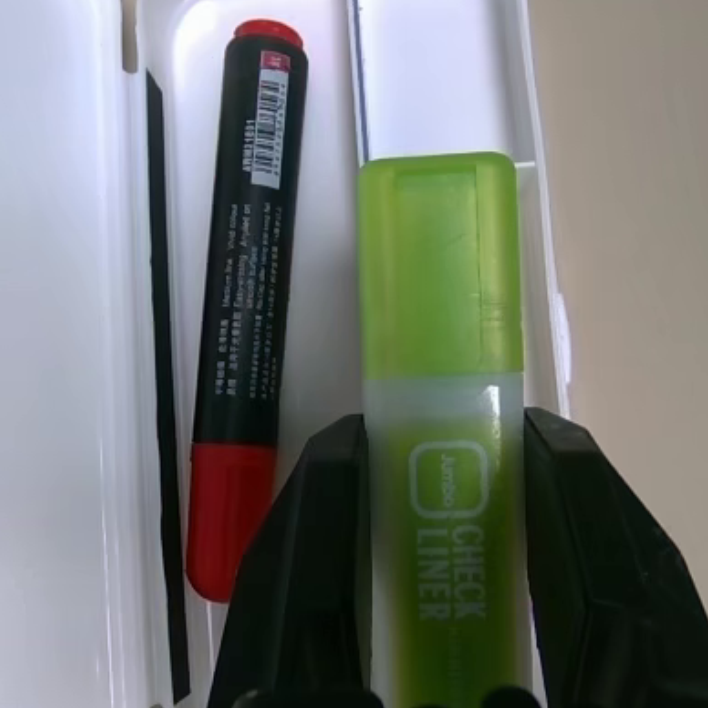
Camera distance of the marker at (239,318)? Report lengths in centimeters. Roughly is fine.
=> The marker at (239,318) sits about 15 centimeters away.
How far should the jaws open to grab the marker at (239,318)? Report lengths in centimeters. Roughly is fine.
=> It measures about 2 centimeters.
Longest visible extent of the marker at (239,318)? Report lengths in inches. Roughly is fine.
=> Roughly 5 inches.
